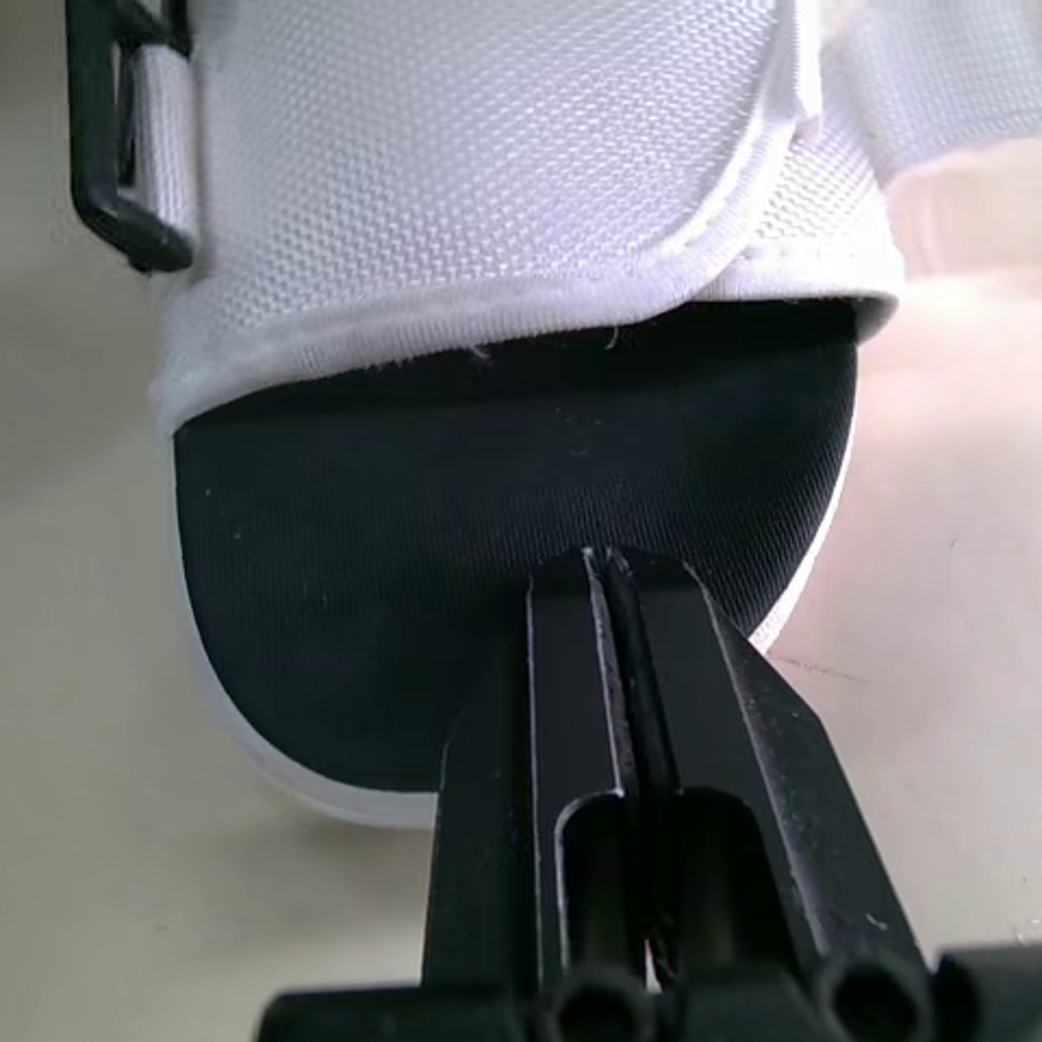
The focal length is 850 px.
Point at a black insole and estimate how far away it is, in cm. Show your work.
Pixel: (367, 515)
Edge pixels: (197, 622), (832, 489)
Size in pixels = √((832 - 197)² + (622 - 489)²) = 649 px
Physical size ≈ 7.9 cm
Depth = focal length × physical size / size in pixels = 850 × 7.9 / 649 = 10.3 cm
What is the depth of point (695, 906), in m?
0.060
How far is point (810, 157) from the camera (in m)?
0.100
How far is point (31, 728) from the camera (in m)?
0.126
